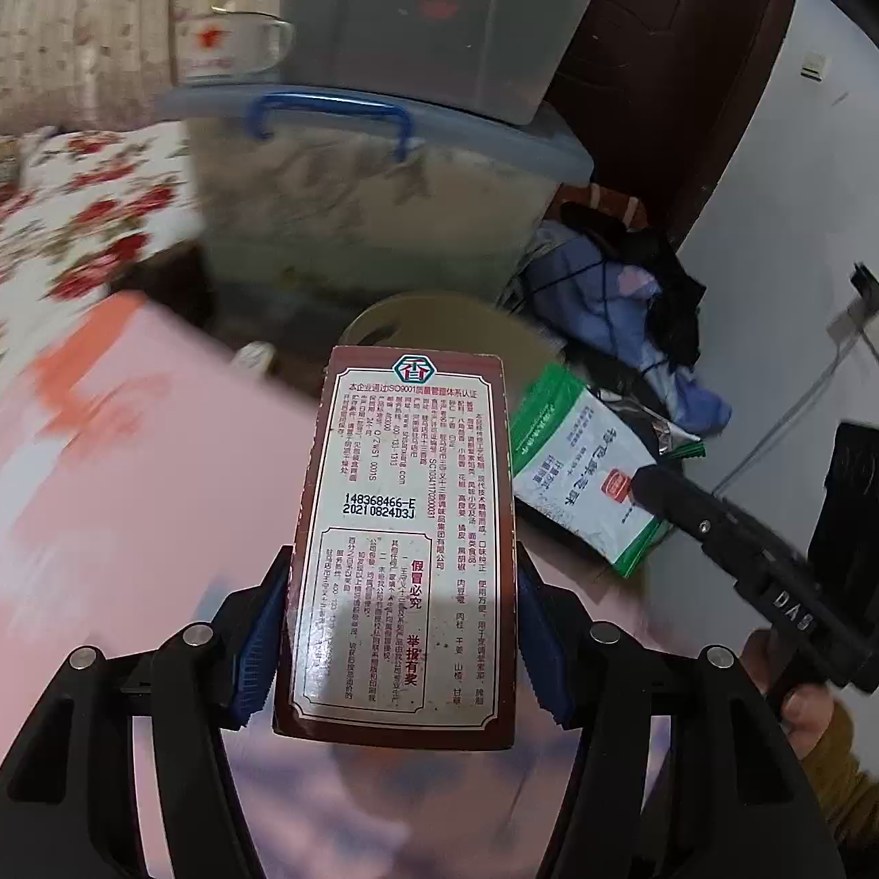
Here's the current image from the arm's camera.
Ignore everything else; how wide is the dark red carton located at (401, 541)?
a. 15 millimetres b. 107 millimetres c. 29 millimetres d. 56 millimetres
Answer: d.
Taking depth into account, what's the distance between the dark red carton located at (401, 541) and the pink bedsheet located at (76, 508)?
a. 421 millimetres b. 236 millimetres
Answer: b.
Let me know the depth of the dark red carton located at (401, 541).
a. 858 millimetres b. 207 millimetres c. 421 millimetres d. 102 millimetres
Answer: d.
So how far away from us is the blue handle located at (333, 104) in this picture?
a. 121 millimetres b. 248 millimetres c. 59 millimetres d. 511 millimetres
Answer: b.
